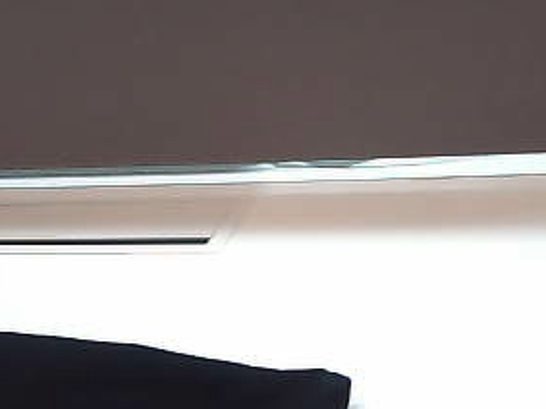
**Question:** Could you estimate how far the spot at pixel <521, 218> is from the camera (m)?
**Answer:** 0.667 m.

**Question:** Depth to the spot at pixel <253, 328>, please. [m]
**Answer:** 0.544 m.

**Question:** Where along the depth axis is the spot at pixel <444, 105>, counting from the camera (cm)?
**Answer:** 72.6 cm.

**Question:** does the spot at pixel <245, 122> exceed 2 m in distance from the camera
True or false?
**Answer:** False.

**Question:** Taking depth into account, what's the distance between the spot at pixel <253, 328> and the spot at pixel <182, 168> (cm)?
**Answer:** 33.3 cm.

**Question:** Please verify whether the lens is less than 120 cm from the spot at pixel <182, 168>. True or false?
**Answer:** True.

